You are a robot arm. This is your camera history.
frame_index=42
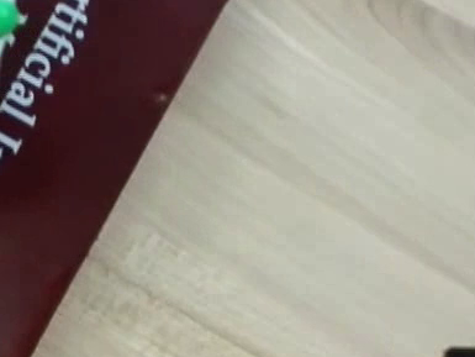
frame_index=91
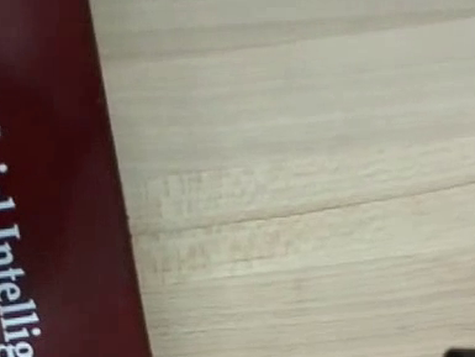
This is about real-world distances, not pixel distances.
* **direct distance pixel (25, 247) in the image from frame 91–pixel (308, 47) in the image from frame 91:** 12 centimetres
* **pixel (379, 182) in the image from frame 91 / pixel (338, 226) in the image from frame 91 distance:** 2 centimetres
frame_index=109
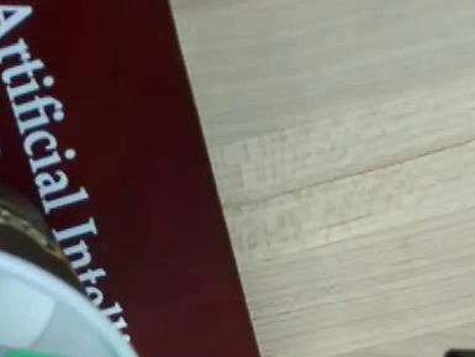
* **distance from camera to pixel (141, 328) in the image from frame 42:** 34 centimetres
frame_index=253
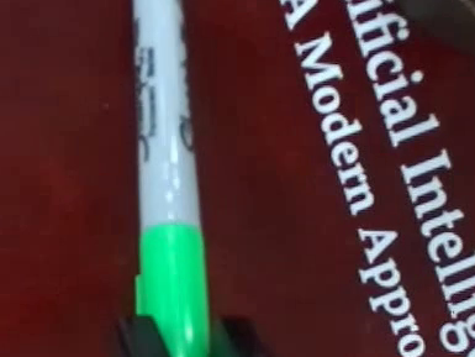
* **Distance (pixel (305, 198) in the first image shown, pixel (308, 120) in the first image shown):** 3 centimetres
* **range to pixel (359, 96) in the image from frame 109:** 31 centimetres
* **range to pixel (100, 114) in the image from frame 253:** 23 centimetres
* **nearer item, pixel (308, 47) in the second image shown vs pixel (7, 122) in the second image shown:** Pixel (7, 122) in the second image shown
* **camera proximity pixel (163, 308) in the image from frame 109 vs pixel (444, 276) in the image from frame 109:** Pixel (163, 308) in the image from frame 109
